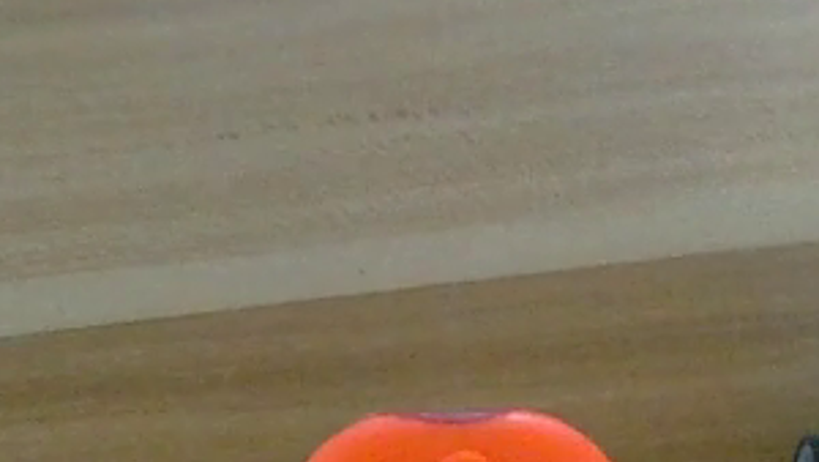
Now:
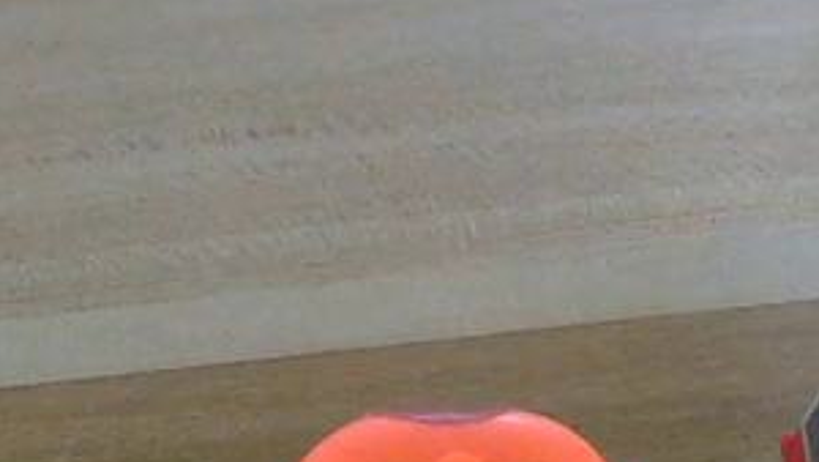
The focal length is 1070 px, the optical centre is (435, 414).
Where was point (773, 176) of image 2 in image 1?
[806, 142]
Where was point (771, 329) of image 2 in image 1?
[808, 261]
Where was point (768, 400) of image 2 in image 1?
[807, 316]
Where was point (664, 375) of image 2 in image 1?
[721, 298]
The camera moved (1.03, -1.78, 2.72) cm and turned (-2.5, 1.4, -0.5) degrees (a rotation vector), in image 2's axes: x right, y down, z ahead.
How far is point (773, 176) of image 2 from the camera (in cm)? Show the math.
Same point in image 1: (806, 142)
Lens distortion: small
Without the rotation = (806, 142) rotated by (2.5, -1.4, 0.5) degrees = (784, 97)
Disparity in y = 97 - 176 = -79 px
Pixels from centre = 97 - 414 = -317 px
Depth = (focal length * move down - pixels from centre * move ahead) / disparity = (1070 * (-1.78) - (-317) * 2.72) / (-79) = (-1904.6 - (-862.24)) / (-79) = -1042.36 / (-79) = 13.2 cm
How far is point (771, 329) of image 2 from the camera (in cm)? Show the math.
Same point in image 1: (808, 261)
Lens distortion: small
Without the rotation = (808, 261) rotated by (2.5, -1.4, 0.5) degrees = (783, 218)
Disparity in y = 218 - 329 = -111 px
Pixels from centre = 218 - 414 = -196 px
Depth = (focal length * move down - pixels from centre * move ahead) / disparity = (1070 * (-1.78) - (-196) * 2.72) / (-111) = (-1904.6 - (-533.12)) / (-111) = -1371.48 / (-111) = 12.4 cm
